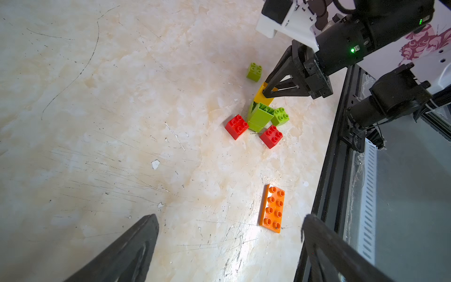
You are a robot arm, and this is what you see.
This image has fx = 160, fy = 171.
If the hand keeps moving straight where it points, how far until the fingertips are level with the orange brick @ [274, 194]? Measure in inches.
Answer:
5.3 in along the approach axis.
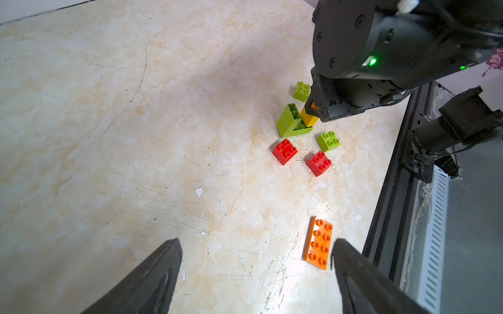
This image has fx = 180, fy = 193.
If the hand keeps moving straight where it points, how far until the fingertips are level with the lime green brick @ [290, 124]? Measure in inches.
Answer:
8.9 in along the approach axis.
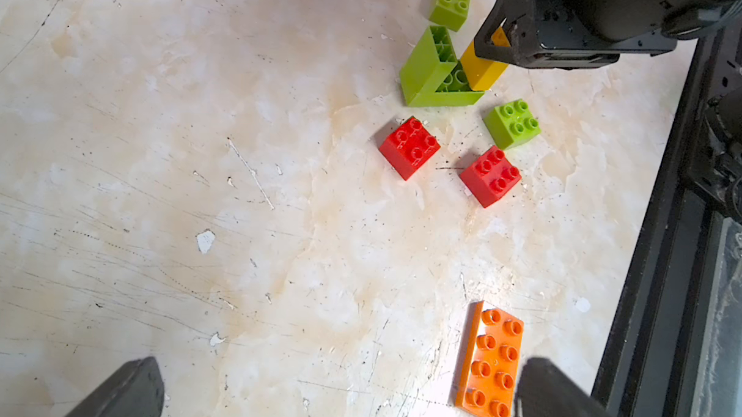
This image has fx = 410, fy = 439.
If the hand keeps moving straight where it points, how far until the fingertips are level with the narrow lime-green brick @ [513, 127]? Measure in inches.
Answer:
9.5 in along the approach axis.
